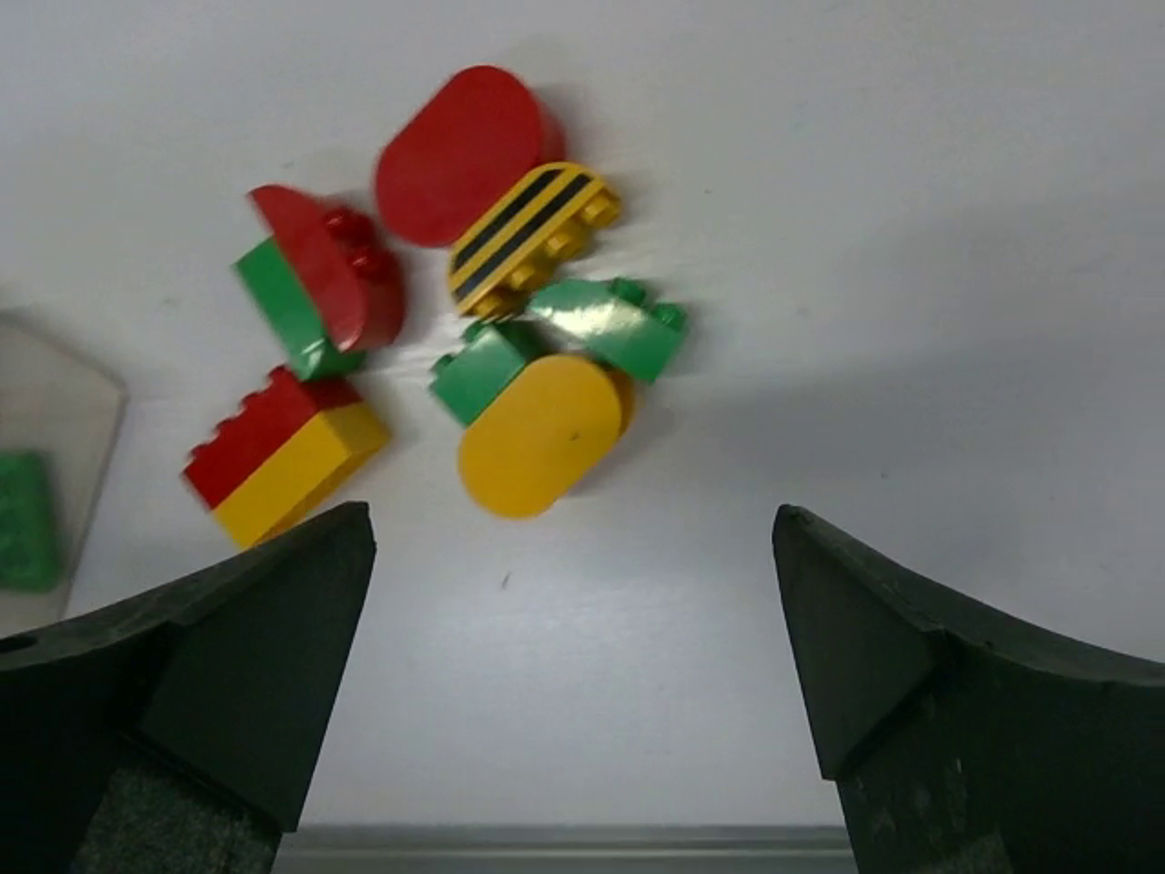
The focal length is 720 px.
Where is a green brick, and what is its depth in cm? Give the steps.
Position in the image: (264, 272)
Opposite edges: (244, 255), (338, 374)
Apparent size = √((338 − 244)² + (374 − 255)²) = 152 px
Actual size ≈ 5.1 cm
Depth = focal length × actual size / apparent size = 720 × 5.1 / 152 = 24.2 cm
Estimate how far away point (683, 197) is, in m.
0.242
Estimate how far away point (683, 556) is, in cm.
26.5
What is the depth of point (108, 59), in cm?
27.7
